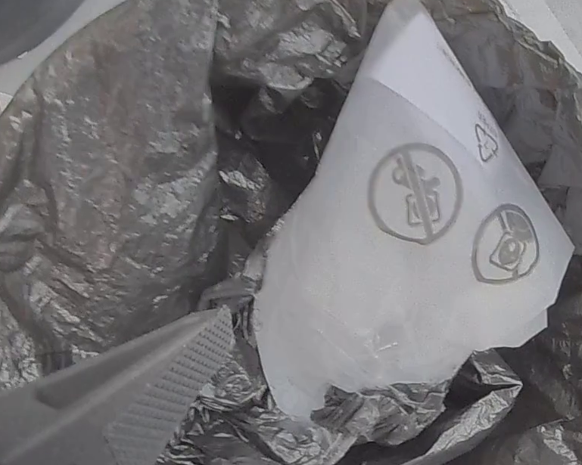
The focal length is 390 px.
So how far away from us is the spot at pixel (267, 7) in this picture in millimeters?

98

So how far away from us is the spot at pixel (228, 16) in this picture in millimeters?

99

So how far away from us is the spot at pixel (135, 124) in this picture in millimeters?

109

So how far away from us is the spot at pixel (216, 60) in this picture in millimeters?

106

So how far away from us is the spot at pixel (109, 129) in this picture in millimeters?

110

